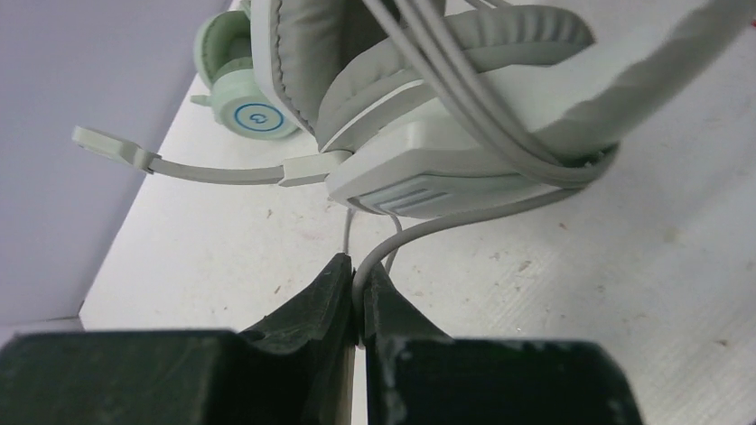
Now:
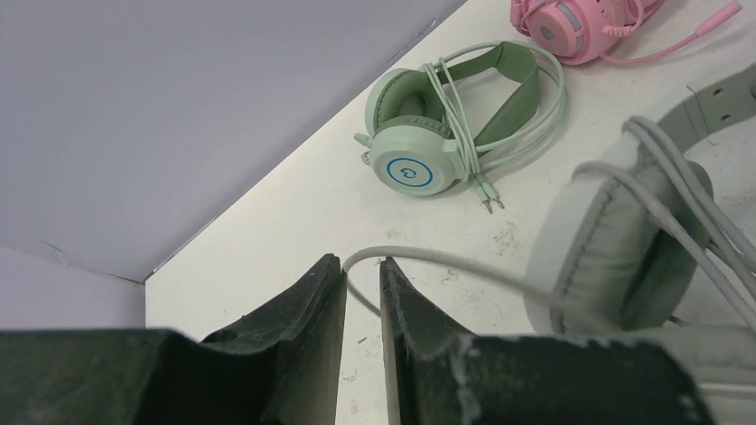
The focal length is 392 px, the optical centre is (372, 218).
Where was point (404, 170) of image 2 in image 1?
[253, 117]
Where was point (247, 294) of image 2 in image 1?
[171, 288]
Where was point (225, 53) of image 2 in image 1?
[32, 56]
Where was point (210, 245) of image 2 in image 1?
[124, 256]
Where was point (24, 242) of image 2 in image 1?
out of view
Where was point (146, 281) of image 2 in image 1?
[80, 313]
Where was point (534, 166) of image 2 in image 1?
hidden
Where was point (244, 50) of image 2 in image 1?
[52, 45]
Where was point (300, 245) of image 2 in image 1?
[201, 224]
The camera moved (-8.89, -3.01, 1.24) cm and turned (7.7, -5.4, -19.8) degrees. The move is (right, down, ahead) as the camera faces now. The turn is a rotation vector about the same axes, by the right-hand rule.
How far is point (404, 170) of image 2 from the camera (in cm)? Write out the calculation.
Same point in image 1: (253, 117)
Lens distortion: small
With the camera's turn undone = (253, 117) rotated by (-7.7, 5.4, 19.8) degrees = (325, 146)
Disparity in x = 325 - 404 = -79 px
Pixels from centre = 325 - 372 = -47 px
Depth = (focal length * move right - pixels from centre * move ahead) / disparity = (392 * (-8.89) - (-47) * 1.24) / (-79) = (-3484.88 - (-58.28)) / (-79) = -3426.6 / (-79) = 43.4 cm
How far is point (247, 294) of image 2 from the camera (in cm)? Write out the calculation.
Same point in image 1: (171, 288)
Lens distortion: small
With the camera's turn undone = (171, 288) rotated by (-7.7, 5.4, 19.8) degrees = (191, 273)
Disparity in x = 191 - 247 = -56 px
Pixels from centre = 191 - 372 = -181 px
Depth = (focal length * move right - pixels from centre * move ahead) / disparity = (392 * (-8.89) - (-181) * 1.24) / (-56) = (-3484.88 - (-224.44)) / (-56) = -3260.44 / (-56) = 58.2 cm
